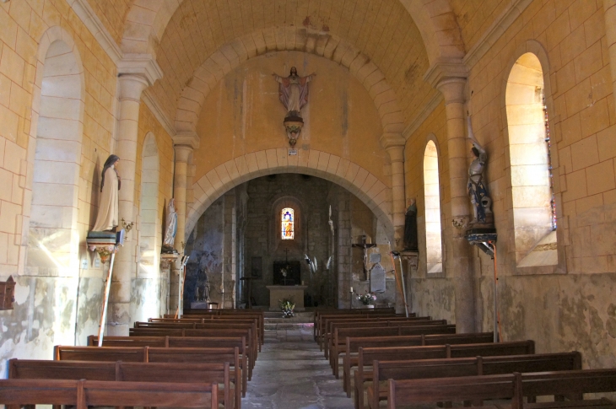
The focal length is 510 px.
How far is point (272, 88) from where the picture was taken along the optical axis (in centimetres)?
1309

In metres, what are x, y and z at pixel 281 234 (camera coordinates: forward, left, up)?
(24.30, 1.27, -1.41)

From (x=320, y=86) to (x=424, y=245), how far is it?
507 cm

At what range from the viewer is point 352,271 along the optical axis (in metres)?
17.6

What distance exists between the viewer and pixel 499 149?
7.21 meters

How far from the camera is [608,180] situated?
4.78 m

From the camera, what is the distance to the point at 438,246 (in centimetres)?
1056

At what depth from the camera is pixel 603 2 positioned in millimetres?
4727

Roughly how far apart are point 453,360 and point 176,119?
9618mm

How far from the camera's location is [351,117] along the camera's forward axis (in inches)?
513

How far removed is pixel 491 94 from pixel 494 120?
1.38ft

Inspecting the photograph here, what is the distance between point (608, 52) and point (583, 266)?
207 centimetres

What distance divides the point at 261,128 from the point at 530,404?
10.1 m

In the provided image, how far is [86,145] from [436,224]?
6.97 meters

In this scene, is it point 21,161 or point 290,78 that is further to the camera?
point 290,78

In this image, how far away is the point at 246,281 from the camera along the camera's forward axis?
22969mm

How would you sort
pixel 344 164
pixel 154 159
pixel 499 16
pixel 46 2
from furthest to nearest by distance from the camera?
pixel 344 164 > pixel 154 159 > pixel 499 16 > pixel 46 2

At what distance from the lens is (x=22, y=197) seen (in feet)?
16.9

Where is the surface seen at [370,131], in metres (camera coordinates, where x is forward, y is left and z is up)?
(12.95, -1.60, 1.86)

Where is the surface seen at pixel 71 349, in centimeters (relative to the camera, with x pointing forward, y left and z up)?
(558, 259, -159)

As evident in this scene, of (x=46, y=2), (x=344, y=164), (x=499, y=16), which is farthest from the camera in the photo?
(x=344, y=164)

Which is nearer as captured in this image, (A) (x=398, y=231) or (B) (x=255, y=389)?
(B) (x=255, y=389)

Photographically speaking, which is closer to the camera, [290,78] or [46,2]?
[46,2]
